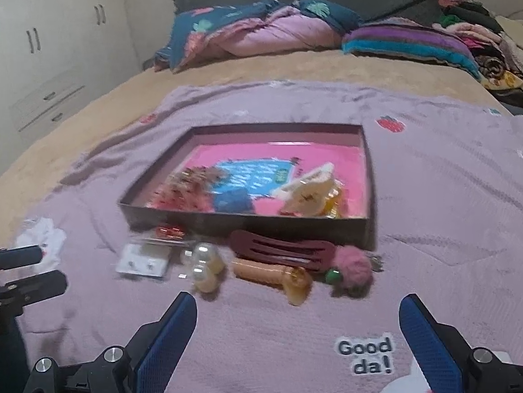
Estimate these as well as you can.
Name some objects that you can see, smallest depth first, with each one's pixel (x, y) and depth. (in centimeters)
1. pink fluffy hair clip: [350, 273]; 23.1 cm
2. maroon hair clip: [313, 255]; 26.0 cm
3. small white card: [136, 259]; 27.7 cm
4. clear plastic packet: [176, 236]; 28.7 cm
5. blue card: [260, 177]; 37.8 cm
6. shallow pink box: [310, 146]; 44.2 cm
7. striped pillow: [398, 37]; 95.6 cm

